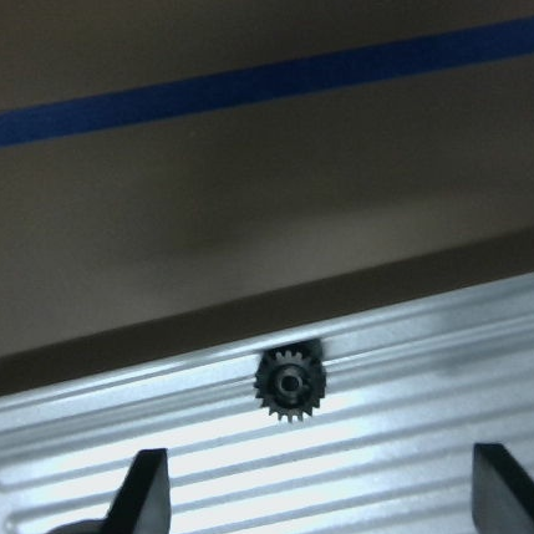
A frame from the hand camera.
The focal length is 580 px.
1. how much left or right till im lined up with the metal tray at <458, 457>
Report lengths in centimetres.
4.7 to the right
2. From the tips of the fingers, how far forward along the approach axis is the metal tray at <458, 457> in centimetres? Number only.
2.5
